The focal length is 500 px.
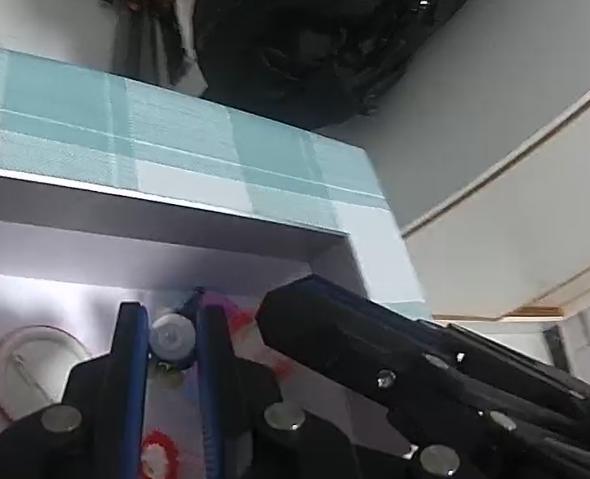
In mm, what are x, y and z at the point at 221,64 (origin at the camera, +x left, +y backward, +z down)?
(78, -541, -197)

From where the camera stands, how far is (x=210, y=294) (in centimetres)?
22.6

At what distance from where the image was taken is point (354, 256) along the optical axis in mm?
214

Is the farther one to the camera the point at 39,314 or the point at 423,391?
the point at 39,314

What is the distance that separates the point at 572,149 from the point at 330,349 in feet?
1.59

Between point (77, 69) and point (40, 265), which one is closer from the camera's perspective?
point (40, 265)

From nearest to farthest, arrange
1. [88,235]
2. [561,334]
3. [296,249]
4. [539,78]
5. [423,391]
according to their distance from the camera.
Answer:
[423,391] → [88,235] → [296,249] → [539,78] → [561,334]

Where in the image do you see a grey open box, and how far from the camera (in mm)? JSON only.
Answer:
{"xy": [104, 192], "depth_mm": 142}

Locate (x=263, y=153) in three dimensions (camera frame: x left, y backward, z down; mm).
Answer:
(20, -319, -55)

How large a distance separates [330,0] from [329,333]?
40.9cm

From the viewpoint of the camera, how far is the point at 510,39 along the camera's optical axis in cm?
45.4

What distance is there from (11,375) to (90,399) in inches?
3.51

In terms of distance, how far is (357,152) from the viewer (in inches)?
15.94

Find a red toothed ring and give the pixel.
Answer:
(161, 461)

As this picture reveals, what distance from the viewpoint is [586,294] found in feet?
5.00

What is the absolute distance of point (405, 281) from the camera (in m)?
0.35

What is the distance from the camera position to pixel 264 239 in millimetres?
199

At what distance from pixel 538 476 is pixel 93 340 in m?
0.16

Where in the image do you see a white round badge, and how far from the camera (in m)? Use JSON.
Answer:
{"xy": [29, 364], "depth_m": 0.155}

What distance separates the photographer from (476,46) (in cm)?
48.5
